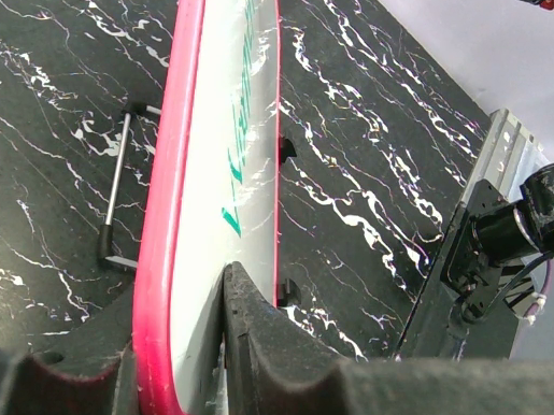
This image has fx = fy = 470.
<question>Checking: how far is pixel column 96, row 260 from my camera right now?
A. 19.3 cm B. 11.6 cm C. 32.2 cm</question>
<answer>C</answer>
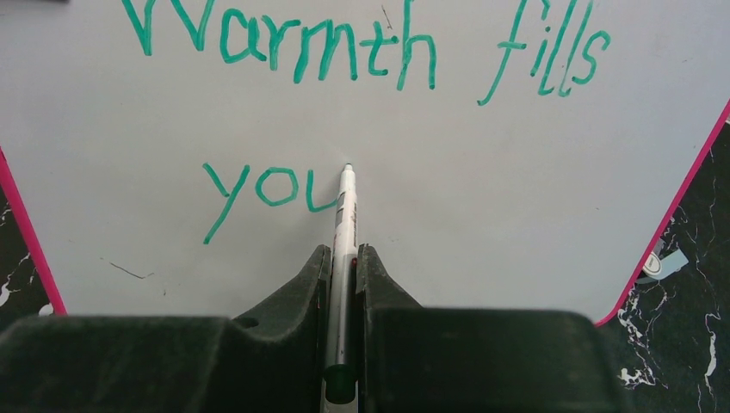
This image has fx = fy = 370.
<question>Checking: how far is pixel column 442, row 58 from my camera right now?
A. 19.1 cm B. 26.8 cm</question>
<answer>A</answer>
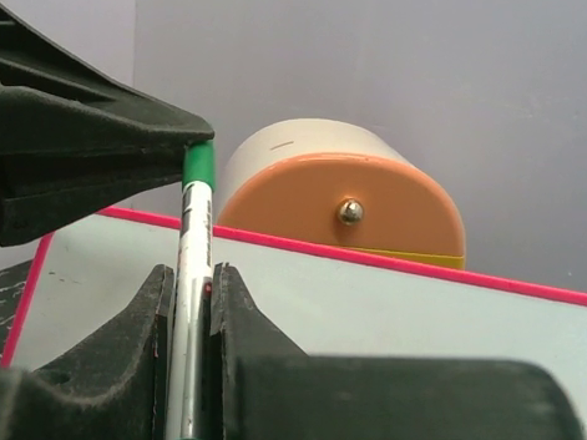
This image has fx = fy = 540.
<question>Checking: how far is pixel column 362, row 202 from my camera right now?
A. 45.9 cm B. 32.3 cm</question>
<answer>A</answer>
